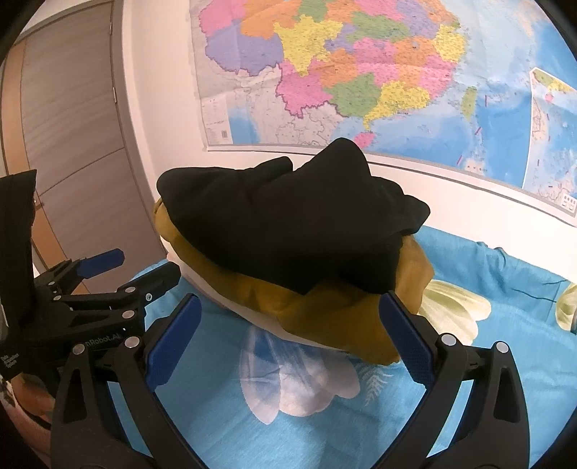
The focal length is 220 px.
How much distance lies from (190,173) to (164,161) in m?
0.827

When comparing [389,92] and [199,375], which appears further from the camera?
[389,92]

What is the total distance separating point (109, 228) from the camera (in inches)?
41.23

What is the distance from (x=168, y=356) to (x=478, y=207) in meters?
0.401

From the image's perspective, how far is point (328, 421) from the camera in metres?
0.173

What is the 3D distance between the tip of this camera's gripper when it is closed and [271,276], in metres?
0.067

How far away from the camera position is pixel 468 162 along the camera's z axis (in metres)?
0.239

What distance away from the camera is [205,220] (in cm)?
24.8

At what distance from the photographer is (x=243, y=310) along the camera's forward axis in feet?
0.854

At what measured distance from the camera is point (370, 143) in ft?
1.143

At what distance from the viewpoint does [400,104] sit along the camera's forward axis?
0.276 m

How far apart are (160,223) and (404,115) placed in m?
0.468

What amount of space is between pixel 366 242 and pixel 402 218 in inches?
2.78

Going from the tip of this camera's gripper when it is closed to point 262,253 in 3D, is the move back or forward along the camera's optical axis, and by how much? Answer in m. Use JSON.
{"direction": "forward", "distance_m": 0.065}

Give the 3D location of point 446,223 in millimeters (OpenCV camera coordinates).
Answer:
(263, -18, 304)

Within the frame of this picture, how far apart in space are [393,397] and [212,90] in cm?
76.4

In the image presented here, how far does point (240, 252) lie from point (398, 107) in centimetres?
31.8

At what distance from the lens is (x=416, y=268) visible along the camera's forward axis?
208 mm

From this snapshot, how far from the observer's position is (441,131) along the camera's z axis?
25.3 cm

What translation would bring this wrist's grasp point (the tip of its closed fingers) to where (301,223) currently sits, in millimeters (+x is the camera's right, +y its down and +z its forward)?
(11, -46, 70)

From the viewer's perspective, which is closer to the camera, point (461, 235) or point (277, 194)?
point (277, 194)

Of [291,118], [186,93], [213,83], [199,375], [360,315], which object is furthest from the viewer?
[186,93]

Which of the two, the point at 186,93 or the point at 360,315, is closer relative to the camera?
the point at 360,315

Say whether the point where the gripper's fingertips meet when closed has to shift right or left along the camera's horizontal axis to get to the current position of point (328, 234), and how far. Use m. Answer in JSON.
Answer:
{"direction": "right", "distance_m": 0.032}

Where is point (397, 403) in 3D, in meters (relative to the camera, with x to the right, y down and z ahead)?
(0.121, 0.187, 0.171)

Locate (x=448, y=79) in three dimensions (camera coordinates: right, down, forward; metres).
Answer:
(0.230, -0.222, 0.198)

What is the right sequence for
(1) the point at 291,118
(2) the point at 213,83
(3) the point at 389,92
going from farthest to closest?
(2) the point at 213,83 > (1) the point at 291,118 > (3) the point at 389,92
